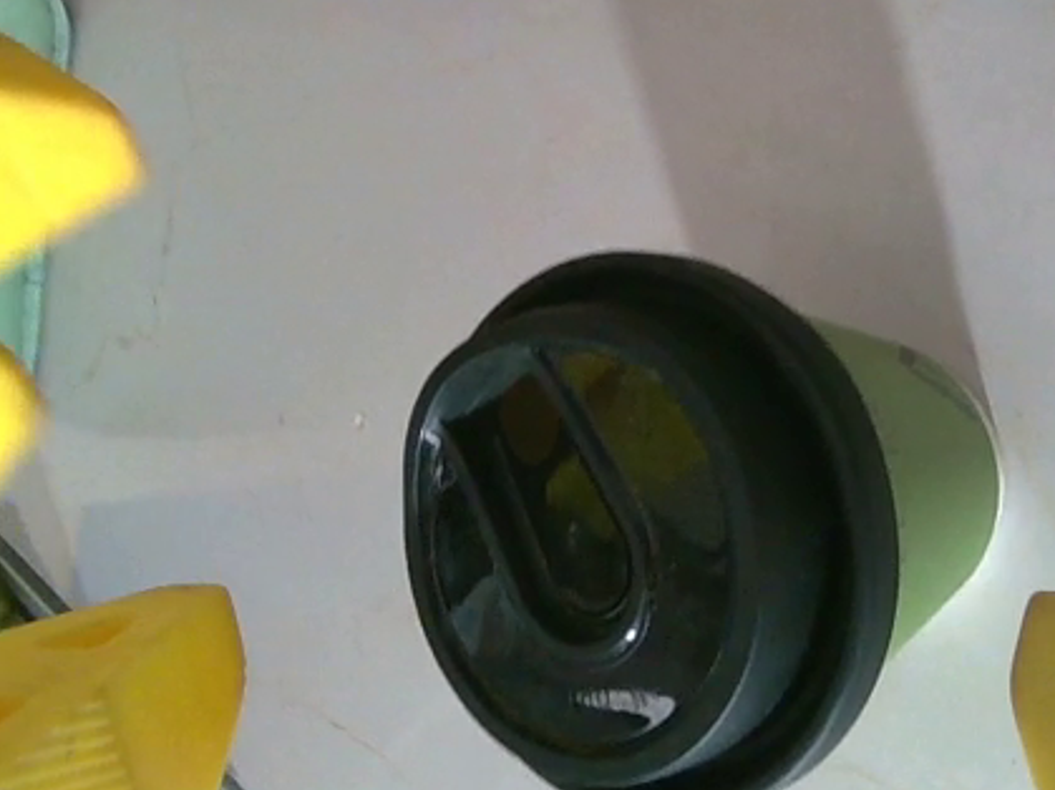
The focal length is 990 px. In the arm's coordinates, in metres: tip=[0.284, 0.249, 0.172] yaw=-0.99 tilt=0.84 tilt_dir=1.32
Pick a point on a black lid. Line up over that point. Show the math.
Black lid: at (650, 479)
Going straight down, the gripper lands at: (848, 569)
Offset right in the picture: about -0.025 m
Offset up in the picture: about 0.011 m
Picture right, in the arm's axes = (cos(yaw), sin(yaw)) = (cos(-0.99), sin(-0.99)) = (0.549, -0.836)
Picture up, in the arm's axes = (-sin(yaw), cos(yaw)) = (0.836, 0.549)
Move = offset right * picture right + offset up * picture up = -0.025 * (0.549, -0.836) + 0.011 * (0.836, 0.549) = (-0.005, 0.027) m
New position = tip + move = (0.284, 0.249) + (-0.005, 0.027) = (0.279, 0.276) m
Distance to move = sqrt((-0.005)^2 + 0.027^2) = 0.027 m
Lined up to begin with (within 0.02 m)? 0.027 >= 0.02, so no
